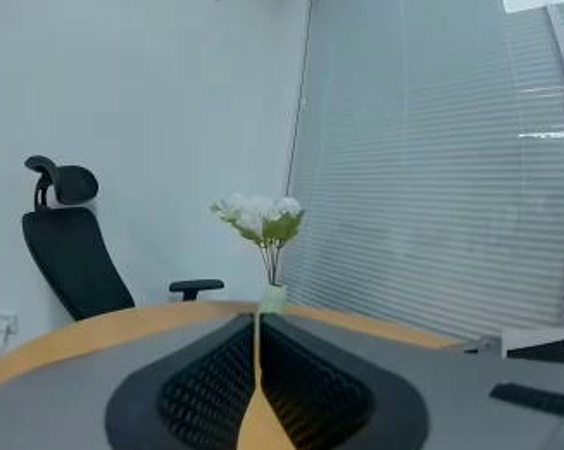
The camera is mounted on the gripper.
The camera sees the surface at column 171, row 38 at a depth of 38.5 inches.
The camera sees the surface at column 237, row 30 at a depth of 46.9 inches.
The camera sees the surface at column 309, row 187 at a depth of 45.4 inches.
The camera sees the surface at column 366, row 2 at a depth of 37.5 inches.
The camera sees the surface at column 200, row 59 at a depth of 42.9 inches.
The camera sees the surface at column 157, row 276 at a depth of 43.5 inches.
